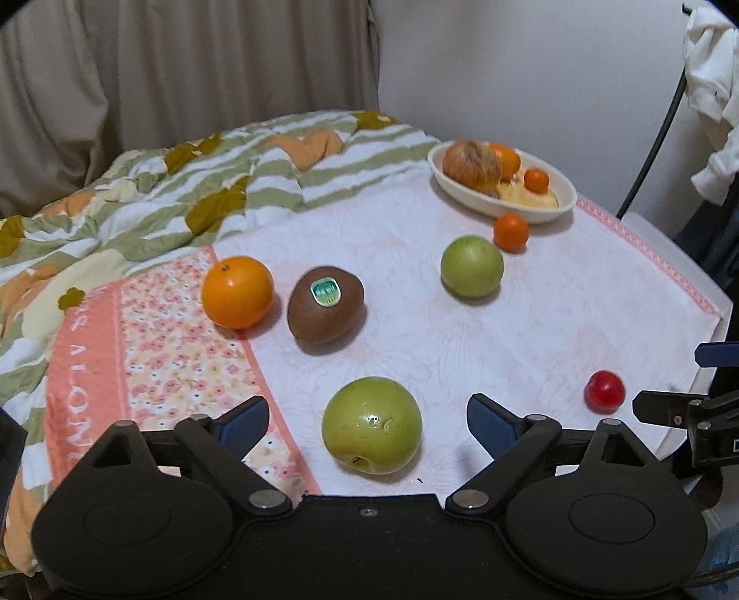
Query: How far away does the spot at pixel (560, 175) sit from the point where this was shot? Report lengths in m.
Result: ~0.398m.
Query: Report the depth value at the spot at pixel (273, 147). Report lengths in m.
Result: ~0.817m.
Query: What's the distance from my viewpoint to the spot at pixel (229, 146)? Report lengths in m.
Result: ~0.933m.
Query: Compare the spot at pixel (248, 172) with the spot at pixel (423, 78): which one is closer to the camera?
Result: The spot at pixel (248, 172).
Query: So how far away from us is the spot at pixel (432, 368) in this picture? Report lengths in m.
Result: ~0.238m.
Query: distance camera the spot at pixel (159, 99)
Report lengths in m.
Result: ~0.920m.
